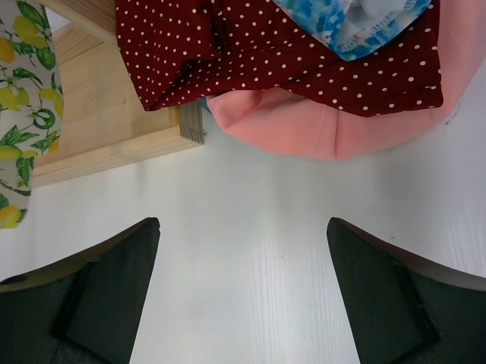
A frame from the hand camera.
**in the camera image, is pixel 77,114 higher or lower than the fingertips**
Higher.

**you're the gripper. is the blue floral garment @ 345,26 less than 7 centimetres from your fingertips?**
No.

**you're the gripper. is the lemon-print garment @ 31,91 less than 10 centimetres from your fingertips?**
No.

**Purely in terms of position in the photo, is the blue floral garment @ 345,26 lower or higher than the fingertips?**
Higher.

